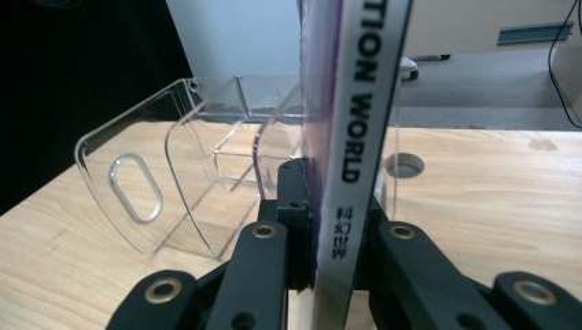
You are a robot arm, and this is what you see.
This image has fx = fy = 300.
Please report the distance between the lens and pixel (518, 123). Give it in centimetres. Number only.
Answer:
127.2
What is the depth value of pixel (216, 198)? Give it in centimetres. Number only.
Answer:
38.0
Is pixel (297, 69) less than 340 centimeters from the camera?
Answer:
Yes.
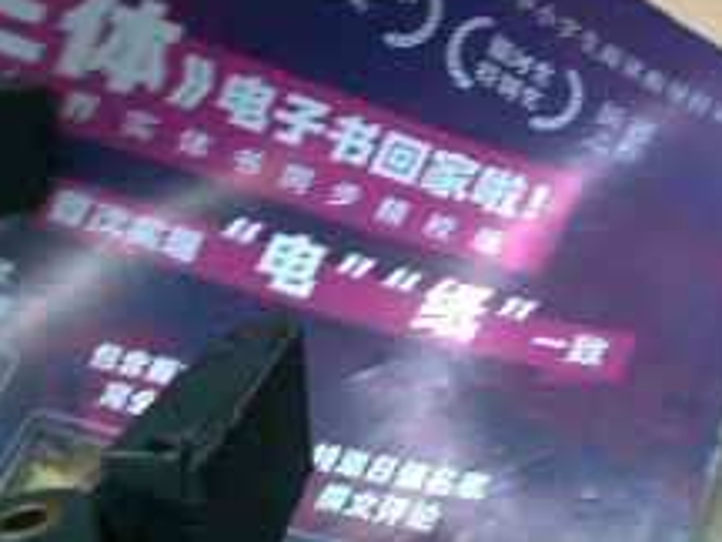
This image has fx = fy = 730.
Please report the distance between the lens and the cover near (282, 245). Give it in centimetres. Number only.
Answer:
15.3
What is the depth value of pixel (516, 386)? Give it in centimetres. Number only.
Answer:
12.4
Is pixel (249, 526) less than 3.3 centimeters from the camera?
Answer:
No.
